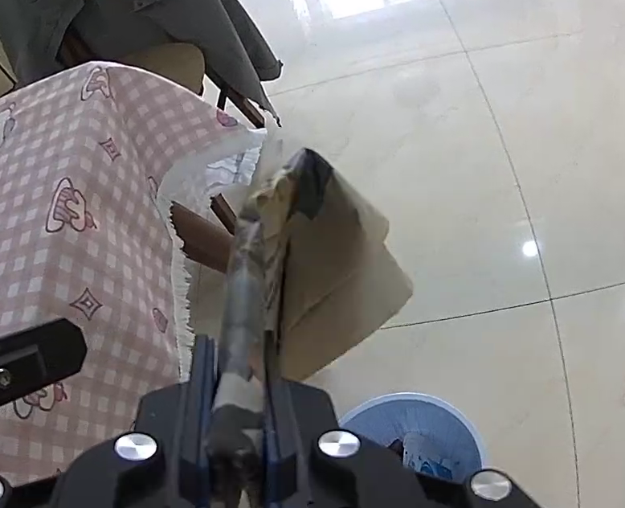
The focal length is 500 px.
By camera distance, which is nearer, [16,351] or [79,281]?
[16,351]

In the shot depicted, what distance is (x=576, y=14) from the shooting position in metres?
1.287

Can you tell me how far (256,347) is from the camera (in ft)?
0.342

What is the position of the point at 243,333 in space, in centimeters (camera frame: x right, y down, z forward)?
(-1.5, 1.7, 10.6)

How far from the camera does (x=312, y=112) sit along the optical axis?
54.29 inches

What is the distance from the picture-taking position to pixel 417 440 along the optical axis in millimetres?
768

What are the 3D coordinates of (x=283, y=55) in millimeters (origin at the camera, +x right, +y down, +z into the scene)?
(-83, -665, 1568)

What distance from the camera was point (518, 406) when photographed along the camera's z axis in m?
0.835

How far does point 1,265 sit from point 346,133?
106.5 cm

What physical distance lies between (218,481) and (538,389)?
2.963 ft

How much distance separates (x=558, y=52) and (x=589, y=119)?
271 millimetres

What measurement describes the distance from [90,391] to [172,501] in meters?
0.322

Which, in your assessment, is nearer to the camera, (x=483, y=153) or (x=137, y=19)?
(x=137, y=19)

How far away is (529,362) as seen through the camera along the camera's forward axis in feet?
2.853

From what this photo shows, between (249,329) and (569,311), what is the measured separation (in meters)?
0.951

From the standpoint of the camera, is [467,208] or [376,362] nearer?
[376,362]

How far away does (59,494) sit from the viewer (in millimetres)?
62

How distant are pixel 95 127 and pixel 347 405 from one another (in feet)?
2.343

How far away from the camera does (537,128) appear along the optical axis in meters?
1.124

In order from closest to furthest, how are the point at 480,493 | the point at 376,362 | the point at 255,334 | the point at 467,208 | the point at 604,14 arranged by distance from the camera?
the point at 480,493 → the point at 255,334 → the point at 376,362 → the point at 467,208 → the point at 604,14

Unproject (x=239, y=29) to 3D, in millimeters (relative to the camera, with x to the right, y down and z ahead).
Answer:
(-154, -515, 1046)

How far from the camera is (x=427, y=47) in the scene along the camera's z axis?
138.1 centimetres

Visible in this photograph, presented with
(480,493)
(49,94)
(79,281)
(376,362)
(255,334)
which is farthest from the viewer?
(376,362)
